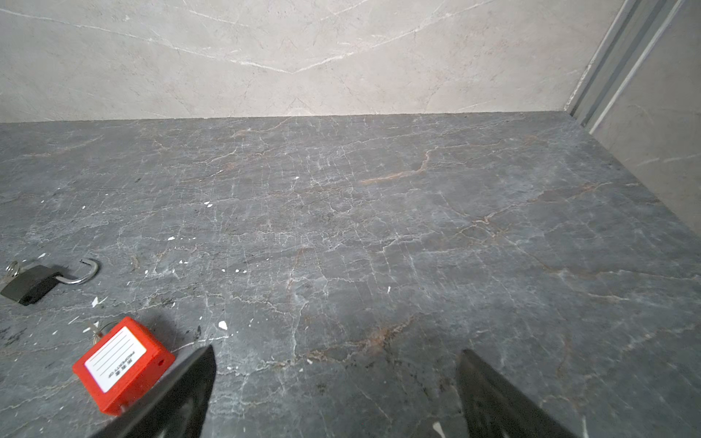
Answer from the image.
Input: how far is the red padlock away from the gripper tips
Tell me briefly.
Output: Roughly 6.3 inches.
